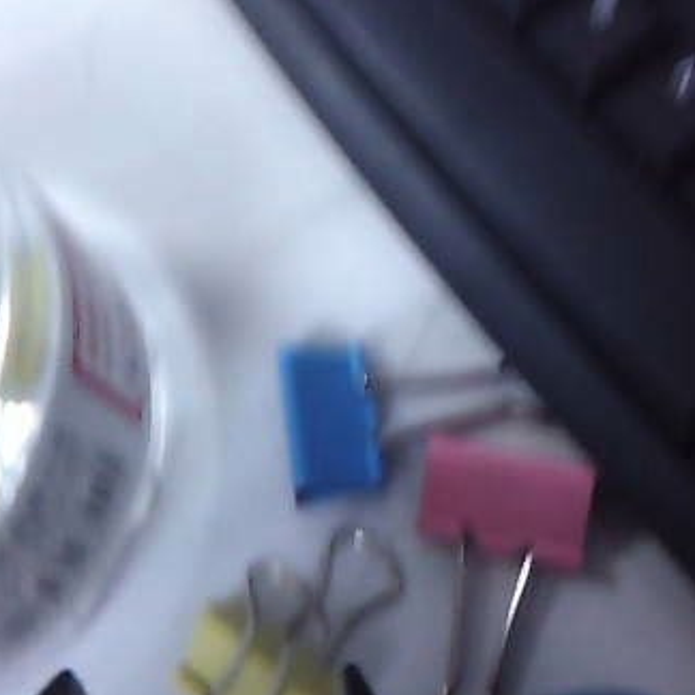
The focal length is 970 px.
**If x runs from the photo's left edge rightward, is the pink clip seen at (518, 503)'s x minus the blue clip seen at (327, 378)'s x negative?
(A) yes
(B) no**
B

**Suppose the frame gets spun around a half turn. Would the blue clip seen at (327, 378) then be to the left or right of the pink clip seen at (518, 503)?
(A) left
(B) right**
B

